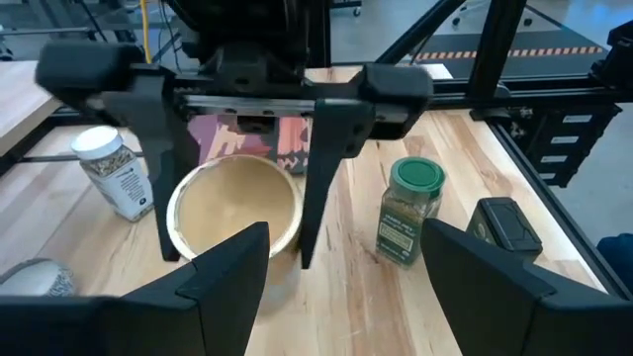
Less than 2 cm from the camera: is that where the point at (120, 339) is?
nope

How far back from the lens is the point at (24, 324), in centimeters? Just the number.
3.5

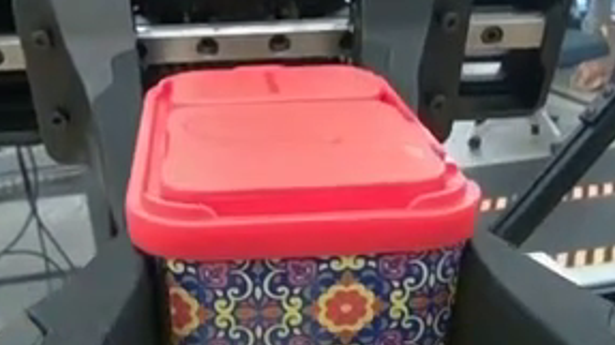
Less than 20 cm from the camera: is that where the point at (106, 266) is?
yep

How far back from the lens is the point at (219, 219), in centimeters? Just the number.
8.5

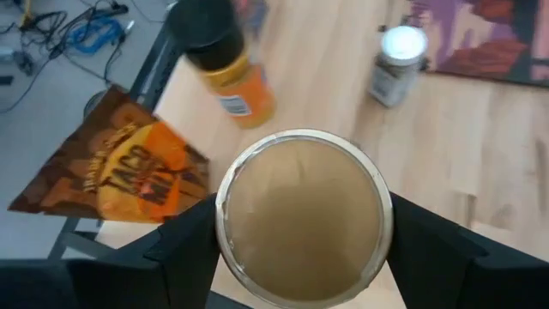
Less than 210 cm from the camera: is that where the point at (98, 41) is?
yep

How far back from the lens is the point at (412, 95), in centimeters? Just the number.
39.2

